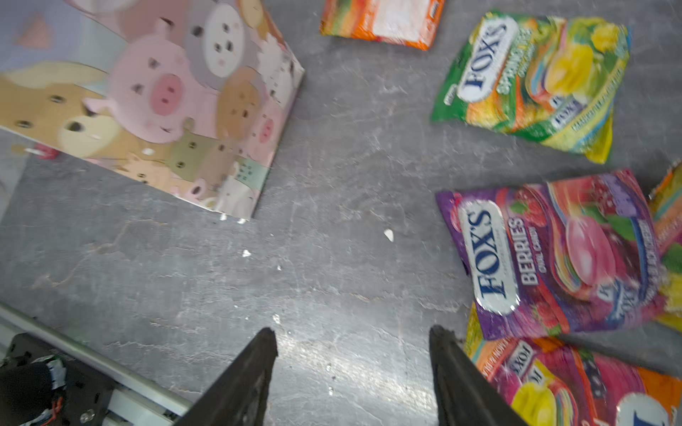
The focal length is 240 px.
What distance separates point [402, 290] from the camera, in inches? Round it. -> 10in.
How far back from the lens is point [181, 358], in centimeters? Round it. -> 29cm.
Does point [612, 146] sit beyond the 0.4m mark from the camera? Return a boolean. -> False
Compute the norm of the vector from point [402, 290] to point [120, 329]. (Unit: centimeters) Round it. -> 38cm.
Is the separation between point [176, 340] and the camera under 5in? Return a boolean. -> False
